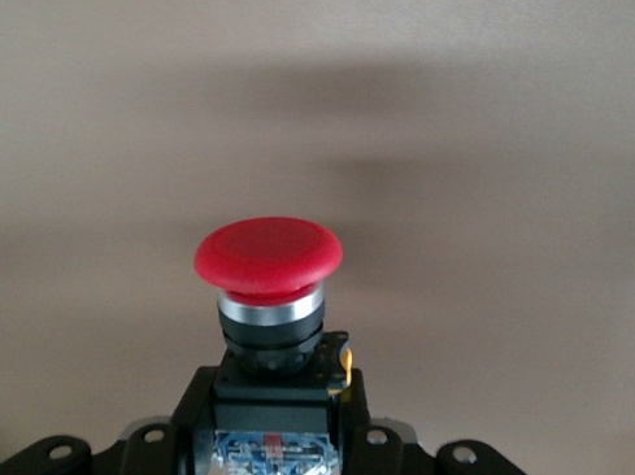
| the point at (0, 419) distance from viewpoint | 0.416 meters |
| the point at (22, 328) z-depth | 0.380 meters |
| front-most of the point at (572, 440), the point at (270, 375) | The point at (270, 375) |
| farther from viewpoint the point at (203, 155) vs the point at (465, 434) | The point at (465, 434) |
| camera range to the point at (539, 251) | 0.313 meters |
